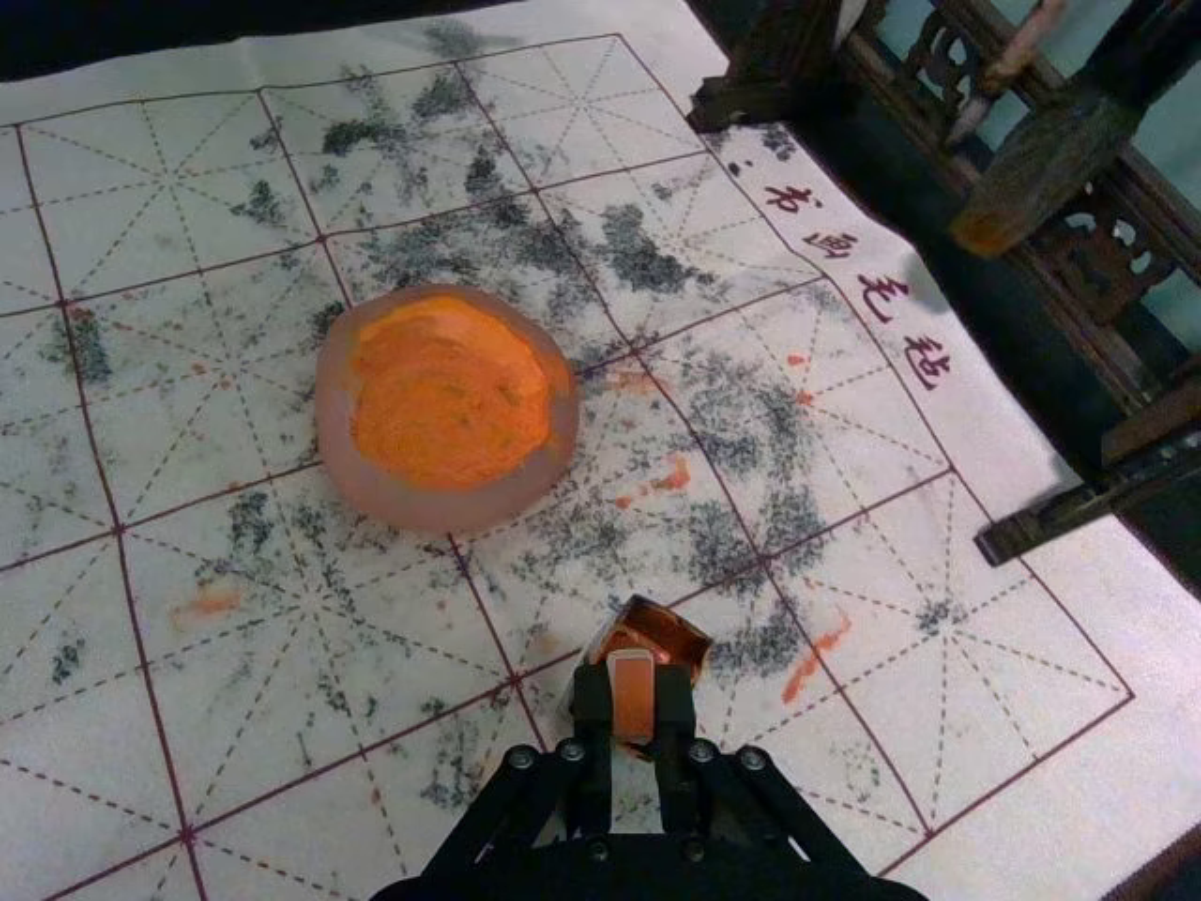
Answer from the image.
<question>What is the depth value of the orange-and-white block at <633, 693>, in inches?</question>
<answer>Around 6.0 in.</answer>
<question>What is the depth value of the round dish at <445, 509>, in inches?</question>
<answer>Around 9.7 in.</answer>
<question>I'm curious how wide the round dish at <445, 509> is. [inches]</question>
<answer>Somewhere near 3.6 in.</answer>
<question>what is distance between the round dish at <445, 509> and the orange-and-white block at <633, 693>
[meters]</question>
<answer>Looks like 0.115 m.</answer>
